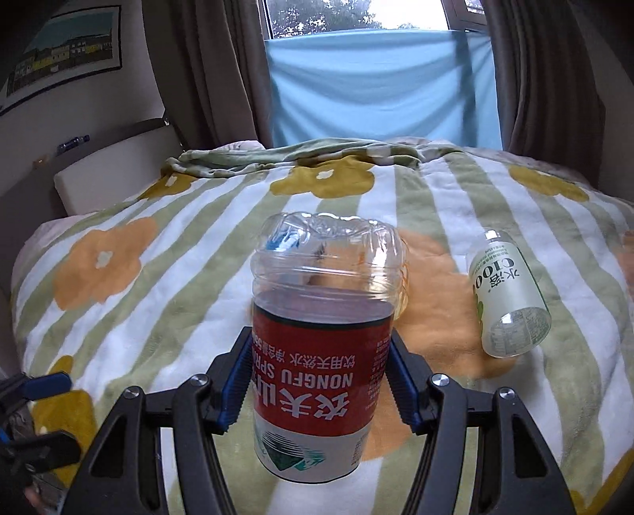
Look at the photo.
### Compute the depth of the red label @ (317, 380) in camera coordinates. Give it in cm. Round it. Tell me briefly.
The red label @ (317, 380) sits 8 centimetres from the camera.

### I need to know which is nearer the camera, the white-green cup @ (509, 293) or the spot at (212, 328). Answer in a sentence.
The nearer to the camera, of the white-green cup @ (509, 293) and the spot at (212, 328), is the white-green cup @ (509, 293).

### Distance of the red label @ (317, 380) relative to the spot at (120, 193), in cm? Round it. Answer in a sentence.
A straight line from the spot at (120, 193) to the red label @ (317, 380) would be 106 centimetres long.

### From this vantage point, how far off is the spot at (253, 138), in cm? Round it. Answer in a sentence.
Measured from the camera, the spot at (253, 138) is 95 centimetres away.

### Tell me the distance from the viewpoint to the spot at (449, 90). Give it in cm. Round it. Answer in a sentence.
The spot at (449, 90) appears at a camera distance of 74 centimetres.

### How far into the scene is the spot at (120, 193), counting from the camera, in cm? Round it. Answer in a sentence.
The camera is separated from the spot at (120, 193) by 70 centimetres.

